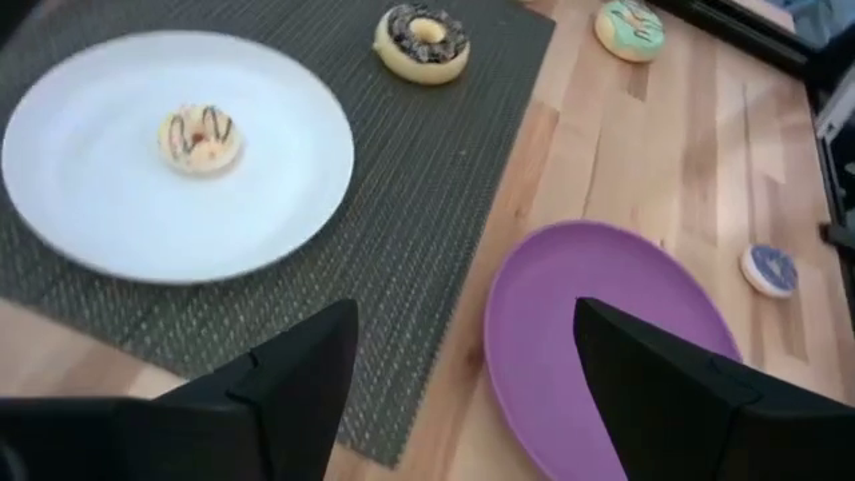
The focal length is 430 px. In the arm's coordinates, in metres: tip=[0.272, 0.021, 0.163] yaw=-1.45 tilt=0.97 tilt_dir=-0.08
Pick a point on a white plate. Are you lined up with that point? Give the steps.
White plate: at (150, 225)
Where the gripper would land if lowered vertically: (368, 438)
Gap right in the image ≈ -0.142 m
Gap up in the image ≈ 0.107 m
Image right, in the arm's axes = (cos(yaw), sin(yaw)) = (cos(-1.45), sin(-1.45)) = (0.121, -0.993)
Image up, in the arm's axes = (-sin(yaw), cos(yaw)) = (0.993, 0.121)
Move = gap right × image right + gap up × image up = -0.142 × (0.121, -0.993) + 0.107 × (0.993, 0.121) = (0.089, 0.154) m
Target = tip + move = (0.272, 0.021) + (0.089, 0.154) = (0.361, 0.175) m
Distance to move = √(0.089² + 0.154²) = 0.178 m
Lined up (within 0.02 m)? 0.178 ≥ 0.02, so no
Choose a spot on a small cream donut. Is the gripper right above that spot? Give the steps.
Small cream donut: at (420, 38)
Where the gripper would land if lowered vertically: (368, 438)
Gap right in the image ≈ 0.010 m
Gap up in the image ≈ 0.305 m
Image right, in the arm's axes = (cos(yaw), sin(yaw)) = (cos(-1.45), sin(-1.45)) = (0.121, -0.993)
Image up, in the arm's axes = (-sin(yaw), cos(yaw)) = (0.993, 0.121)
Move = gap right × image right + gap up × image up = 0.010 × (0.121, -0.993) + 0.305 × (0.993, 0.121) = (0.304, 0.027) m
Target = tip + move = (0.272, 0.021) + (0.304, 0.027) = (0.576, 0.048) m
Distance to move = √(0.304² + 0.027²) = 0.305 m
Lined up (within 0.02 m)? 0.305 ≥ 0.02, so no
